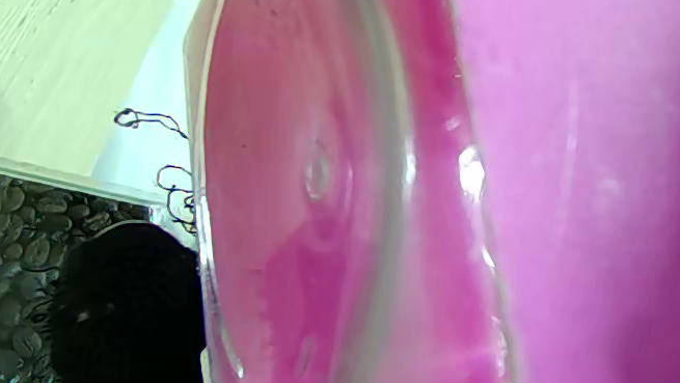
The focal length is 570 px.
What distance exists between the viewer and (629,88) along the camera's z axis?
6.1cm

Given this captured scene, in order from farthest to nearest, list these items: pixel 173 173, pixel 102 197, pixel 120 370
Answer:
pixel 173 173 > pixel 102 197 > pixel 120 370

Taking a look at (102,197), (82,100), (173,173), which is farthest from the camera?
(173,173)

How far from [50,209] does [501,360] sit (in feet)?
0.70

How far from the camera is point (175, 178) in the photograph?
65.1 cm

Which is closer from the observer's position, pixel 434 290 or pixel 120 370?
pixel 434 290

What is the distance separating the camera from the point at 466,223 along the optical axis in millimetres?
59

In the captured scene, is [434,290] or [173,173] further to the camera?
[173,173]

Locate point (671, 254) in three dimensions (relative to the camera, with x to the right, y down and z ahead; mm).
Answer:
(38, 7, 60)

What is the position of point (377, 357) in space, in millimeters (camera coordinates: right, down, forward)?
(5, 19, 66)

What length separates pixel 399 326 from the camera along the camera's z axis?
0.06m

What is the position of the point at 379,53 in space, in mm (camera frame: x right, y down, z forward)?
(5, -15, 63)

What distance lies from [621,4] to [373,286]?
4.4 centimetres

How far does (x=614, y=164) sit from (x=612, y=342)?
20mm

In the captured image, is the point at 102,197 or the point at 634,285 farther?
the point at 102,197

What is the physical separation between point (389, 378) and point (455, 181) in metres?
0.02

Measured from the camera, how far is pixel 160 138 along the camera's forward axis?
2.168 feet

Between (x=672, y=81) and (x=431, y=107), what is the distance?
2.9 centimetres

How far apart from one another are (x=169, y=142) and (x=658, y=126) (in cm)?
64.2

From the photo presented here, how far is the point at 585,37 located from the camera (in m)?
0.06

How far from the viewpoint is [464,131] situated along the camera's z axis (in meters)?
0.06

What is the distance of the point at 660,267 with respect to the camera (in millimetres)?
60

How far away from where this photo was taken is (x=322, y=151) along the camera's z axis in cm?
7.2
